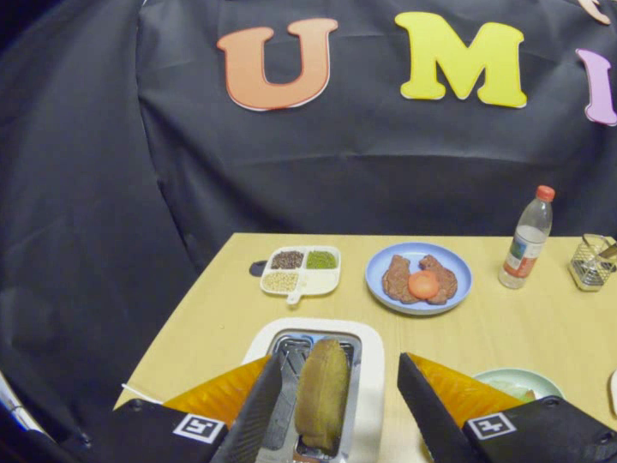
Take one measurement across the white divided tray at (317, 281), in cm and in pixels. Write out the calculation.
True size: about 15.9 cm
Edge pixels: (261, 276), (339, 276)
Size in pixels = 339 - 261 = 78 px
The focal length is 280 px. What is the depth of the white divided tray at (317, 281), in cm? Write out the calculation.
Depth = focal length * true size / size in pixels = 280 * 15.9 / 78 = 57.1 cm
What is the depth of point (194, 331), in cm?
40.6
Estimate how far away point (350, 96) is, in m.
0.607
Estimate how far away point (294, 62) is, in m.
0.555
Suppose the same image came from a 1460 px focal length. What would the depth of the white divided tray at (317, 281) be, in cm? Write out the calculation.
Depth = focal length * true size / size in pixels = 1460 * 15.9 / 78 = 297.6 cm
